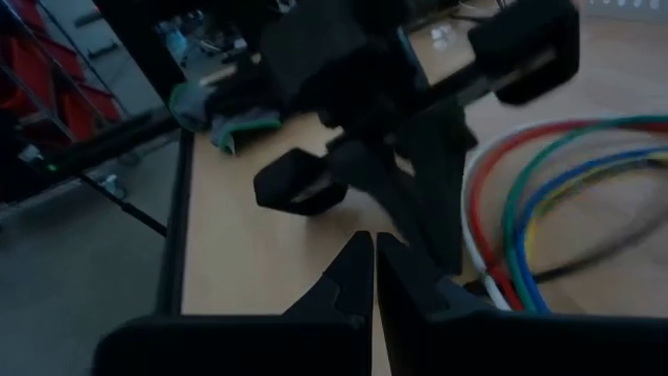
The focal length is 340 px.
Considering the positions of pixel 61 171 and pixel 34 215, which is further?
pixel 34 215

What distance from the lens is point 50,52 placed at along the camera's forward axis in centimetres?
215.4

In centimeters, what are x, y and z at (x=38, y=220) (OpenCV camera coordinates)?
(-197.7, 21.1, 221.2)

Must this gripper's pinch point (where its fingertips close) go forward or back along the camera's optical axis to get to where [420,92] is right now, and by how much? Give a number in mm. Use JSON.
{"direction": "forward", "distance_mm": 80}

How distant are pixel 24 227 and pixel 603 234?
118.04 inches

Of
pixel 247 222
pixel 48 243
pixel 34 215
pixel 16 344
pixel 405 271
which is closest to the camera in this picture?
pixel 405 271

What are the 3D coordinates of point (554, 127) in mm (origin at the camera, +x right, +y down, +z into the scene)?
(160, -45, 250)

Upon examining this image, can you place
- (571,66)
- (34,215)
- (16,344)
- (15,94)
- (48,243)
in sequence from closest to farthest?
1. (571,66)
2. (16,344)
3. (15,94)
4. (48,243)
5. (34,215)

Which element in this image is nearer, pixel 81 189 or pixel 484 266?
pixel 484 266

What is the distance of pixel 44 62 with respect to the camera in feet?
6.610

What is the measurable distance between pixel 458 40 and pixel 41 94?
2.238 meters

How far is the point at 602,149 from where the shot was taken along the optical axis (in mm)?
225

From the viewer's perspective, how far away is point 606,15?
346 mm

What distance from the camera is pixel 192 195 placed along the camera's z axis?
1.115 ft

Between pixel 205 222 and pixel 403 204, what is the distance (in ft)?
0.624

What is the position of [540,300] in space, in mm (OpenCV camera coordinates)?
(96, 53, 161)

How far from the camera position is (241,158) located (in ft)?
1.200

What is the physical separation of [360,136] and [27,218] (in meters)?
2.971

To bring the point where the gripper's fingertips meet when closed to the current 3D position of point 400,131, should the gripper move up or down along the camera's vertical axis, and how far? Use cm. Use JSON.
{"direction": "up", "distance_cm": 5.0}

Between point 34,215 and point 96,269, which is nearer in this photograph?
point 96,269

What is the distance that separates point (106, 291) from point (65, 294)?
0.265 m

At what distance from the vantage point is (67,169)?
49.9 centimetres

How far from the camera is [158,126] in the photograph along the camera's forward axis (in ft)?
1.538

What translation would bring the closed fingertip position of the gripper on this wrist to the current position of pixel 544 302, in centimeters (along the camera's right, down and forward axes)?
(8.7, 3.5, 5.1)

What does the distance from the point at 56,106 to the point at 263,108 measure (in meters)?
2.162

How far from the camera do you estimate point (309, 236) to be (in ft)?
0.814

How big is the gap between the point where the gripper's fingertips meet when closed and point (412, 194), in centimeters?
8.6
